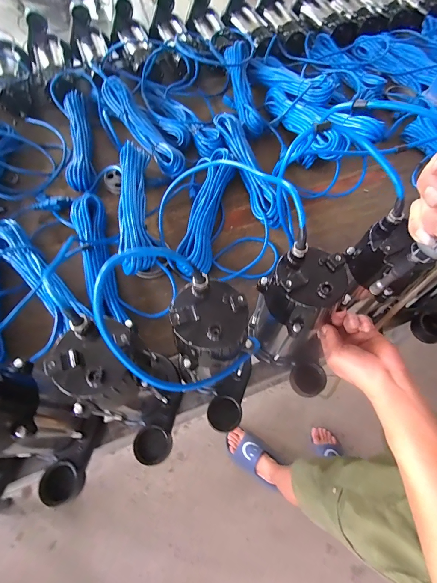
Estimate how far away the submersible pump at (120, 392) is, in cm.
37.1
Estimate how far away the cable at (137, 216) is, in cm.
61.9
